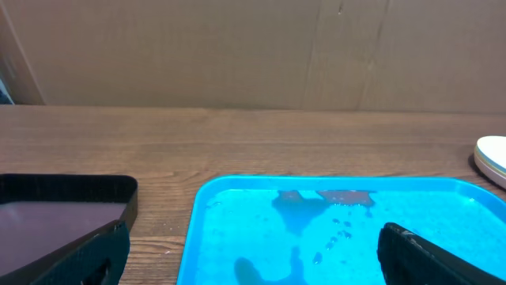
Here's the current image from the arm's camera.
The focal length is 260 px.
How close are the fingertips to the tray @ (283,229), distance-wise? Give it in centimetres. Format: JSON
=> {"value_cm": 22.1}
